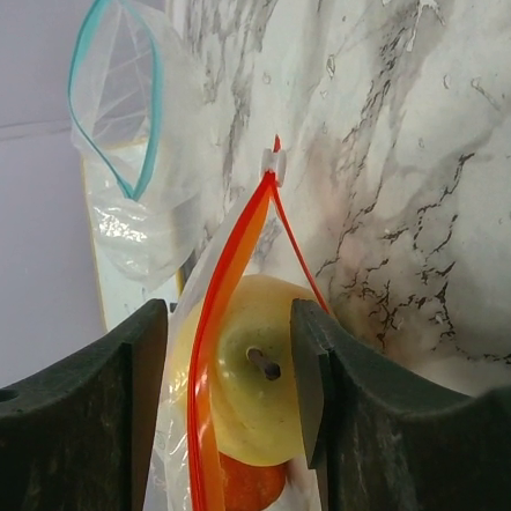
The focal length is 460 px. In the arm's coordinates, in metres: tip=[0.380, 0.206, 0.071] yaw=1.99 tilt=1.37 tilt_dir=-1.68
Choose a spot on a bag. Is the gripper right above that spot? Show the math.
Bag: at (135, 96)
Where the gripper would land: (382, 289)
Gap right in the picture ≈ -0.399 m
Gap up in the picture ≈ 0.054 m
Picture right, in the arm's axes = (cos(yaw), sin(yaw)) = (cos(1.99), sin(1.99)) = (-0.407, 0.913)
Picture up, in the arm's axes = (-sin(yaw), cos(yaw)) = (-0.913, -0.407)
Move = gap right · picture right + gap up · picture up = -0.399 · (-0.407, 0.913) + 0.054 · (-0.913, -0.407) = (0.113, -0.386) m
Target = tip + move = (0.380, 0.206) + (0.113, -0.386) = (0.493, -0.180) m
Distance to move = √(0.113² + (-0.386)²) = 0.402 m
Lined up (within 0.02 m)? 0.402 ≥ 0.02, so no
